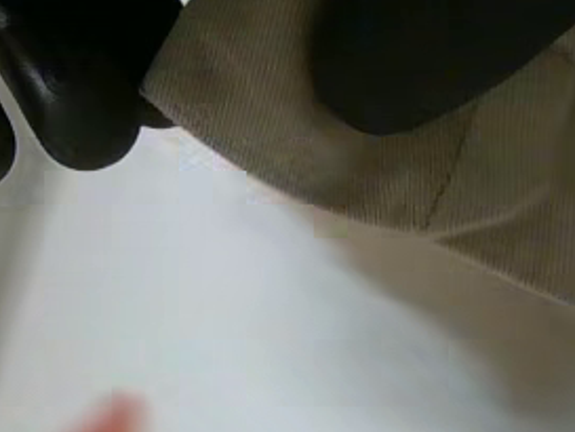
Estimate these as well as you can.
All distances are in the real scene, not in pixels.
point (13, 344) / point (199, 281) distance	10.9 inches.
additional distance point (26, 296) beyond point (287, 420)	12.1 inches.
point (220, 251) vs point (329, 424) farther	Point (220, 251).
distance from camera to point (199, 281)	17.0 inches.
